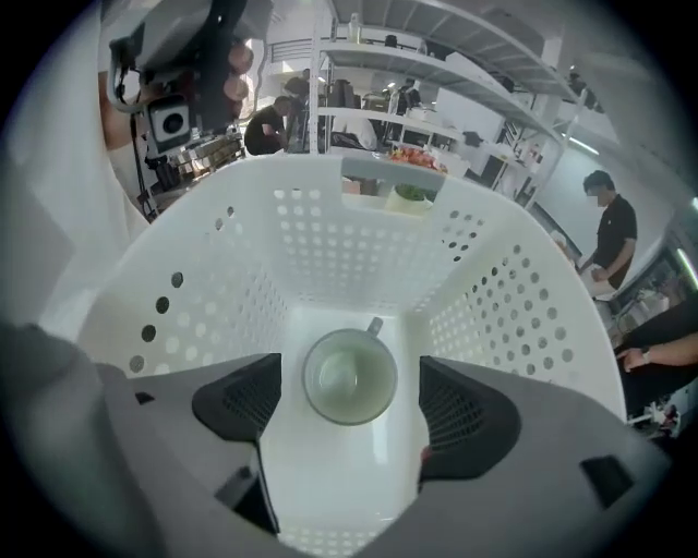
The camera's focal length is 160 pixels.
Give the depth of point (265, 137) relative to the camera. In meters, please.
I'd estimate 1.639m.
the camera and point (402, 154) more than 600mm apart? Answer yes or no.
No
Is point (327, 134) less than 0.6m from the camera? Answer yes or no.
No
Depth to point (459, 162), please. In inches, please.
It's 38.4in away.
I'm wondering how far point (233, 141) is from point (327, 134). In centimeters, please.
They're about 244.3cm apart.
